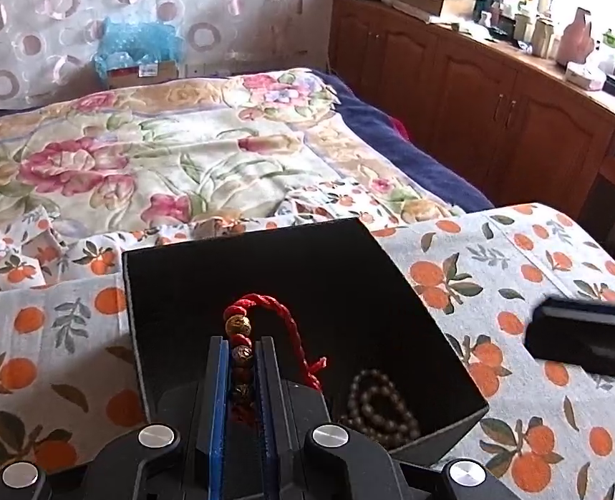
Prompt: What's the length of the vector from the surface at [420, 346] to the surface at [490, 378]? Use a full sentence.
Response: In the real scene, the surface at [420, 346] and the surface at [490, 378] are separated by 8 cm, point to point.

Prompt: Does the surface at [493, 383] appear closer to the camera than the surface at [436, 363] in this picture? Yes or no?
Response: No

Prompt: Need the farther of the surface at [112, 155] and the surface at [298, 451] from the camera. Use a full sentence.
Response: When the surface at [112, 155] and the surface at [298, 451] are compared by camera distance, the farther is the surface at [112, 155].

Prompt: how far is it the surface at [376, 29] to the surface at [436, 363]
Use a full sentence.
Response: The distance separating the surface at [376, 29] and the surface at [436, 363] is roughly 191 cm.

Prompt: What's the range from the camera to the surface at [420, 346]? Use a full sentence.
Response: The surface at [420, 346] is at a depth of 20 cm.

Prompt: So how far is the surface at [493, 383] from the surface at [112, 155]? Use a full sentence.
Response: In the real scene, the surface at [493, 383] and the surface at [112, 155] are separated by 92 cm, point to point.

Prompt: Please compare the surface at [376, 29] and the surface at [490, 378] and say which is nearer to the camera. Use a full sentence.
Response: Measured from the camera, the closer of the surface at [376, 29] and the surface at [490, 378] is the surface at [490, 378].

